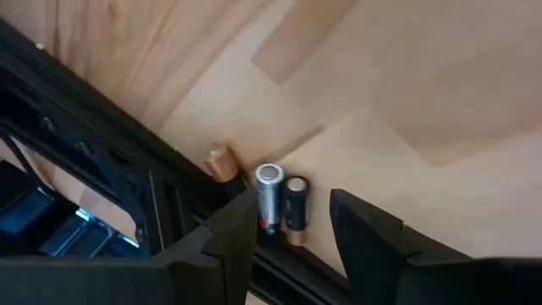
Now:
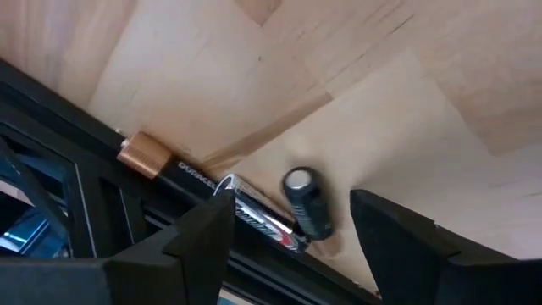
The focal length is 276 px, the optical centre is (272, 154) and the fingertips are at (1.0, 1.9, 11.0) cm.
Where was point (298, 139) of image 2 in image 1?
[302, 155]
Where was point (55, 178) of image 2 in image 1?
[131, 180]
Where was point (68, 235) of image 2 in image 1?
[143, 221]
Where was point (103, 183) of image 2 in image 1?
[165, 184]
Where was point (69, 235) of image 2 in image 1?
[145, 225]
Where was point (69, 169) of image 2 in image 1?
[144, 173]
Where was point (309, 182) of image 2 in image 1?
[304, 188]
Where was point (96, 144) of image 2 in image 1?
[163, 157]
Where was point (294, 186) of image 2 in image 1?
[293, 188]
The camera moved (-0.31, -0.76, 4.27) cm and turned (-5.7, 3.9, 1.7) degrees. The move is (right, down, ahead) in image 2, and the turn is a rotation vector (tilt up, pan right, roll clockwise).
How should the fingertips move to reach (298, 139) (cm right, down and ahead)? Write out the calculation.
Same point in image 1: (302, 155)
Lens distortion: small
Without the rotation = (302, 155) rotated by (5.7, -3.9, -1.7) degrees = (283, 127)
Parallax in x = 283 - 298 = -15 px
Pixels from centre = 283 - 272 = 11 px
Depth = (focal length × move right - pixels from centre × move ahead) / parallax = (276 × (-0.31) - 11 × 4.27) / (-15) = (-85.56 - 46.97) / (-15) = -132.53 / (-15) = 8.8 cm
Right of the camera = (x - centre x) × depth / focal length = (298 - 272) × 8.8 / 276 = 0.8 cm
Down from the camera = (y - centre y) × depth / focal length = (139 - 154) × 8.8 / 276 = -0.5 cm
Offset = (right, down, depth) - fingertips = (0.8, -0.5, 8.8) - (1.0, 1.9, 11.0) = (-0.2, -2.4, -2.2) cm
Is that point where the fingertips would close? no
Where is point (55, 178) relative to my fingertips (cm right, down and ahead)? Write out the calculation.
Same point in image 1: (131, 180)
Lens distortion: small
Without the rotation = (131, 180) rotated by (5.7, -3.9, -1.7) degrees = (108, 158)
Parallax in x = 108 - 55 = 53 px
Pixels from centre = 108 - 272 = -164 px
Depth = (focal length × move right - pixels from centre × move ahead) / parallax = (276 × (-0.31) - (-164) × 4.27) / 53 = (-85.56 - (-700.28)) / 53 = 614.72 / 53 = 11.6 cm
Right of the camera ≈ -9.3 cm
Down from the camera ≈ 1.0 cm
Offset = (right, down, depth) - fingertips = (-9.3, 1.0, 11.6) - (1.0, 1.9, 11.0) = (-10.3, -0.9, 0.6) cm
Is that point where the fingertips would close? no
